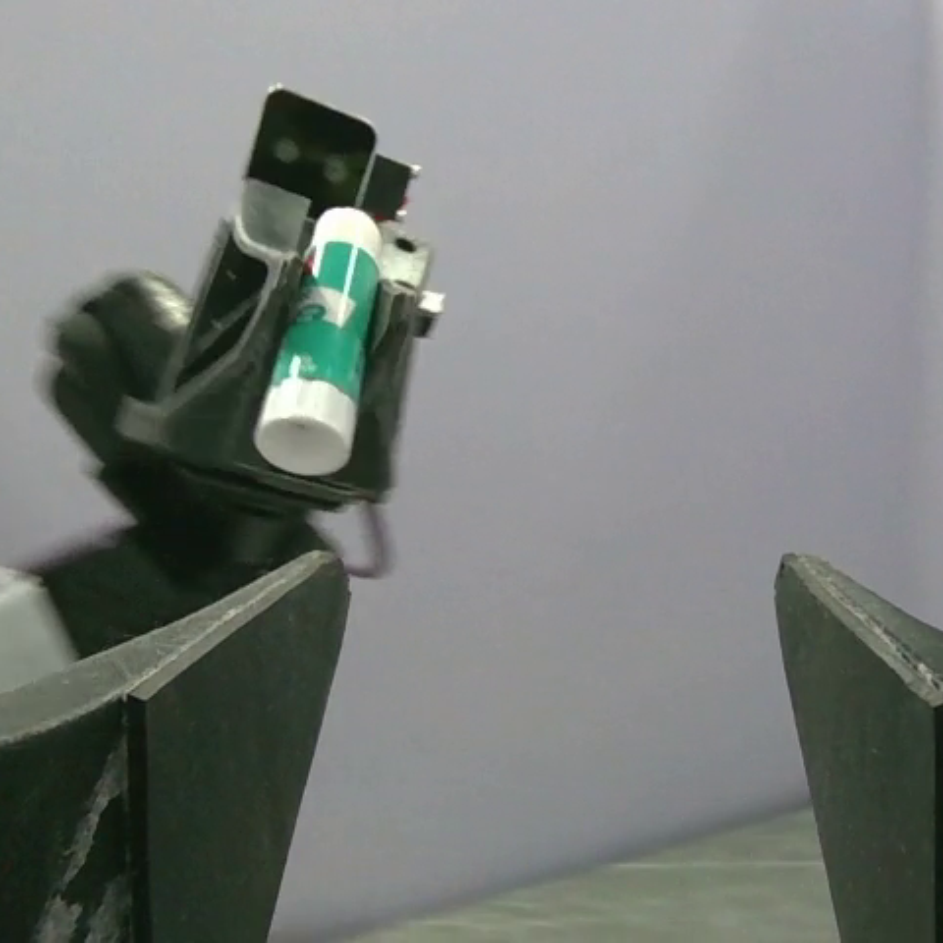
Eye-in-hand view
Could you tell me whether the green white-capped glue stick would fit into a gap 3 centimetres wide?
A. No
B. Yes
B
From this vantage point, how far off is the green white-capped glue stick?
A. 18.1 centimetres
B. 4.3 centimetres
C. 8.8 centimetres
A
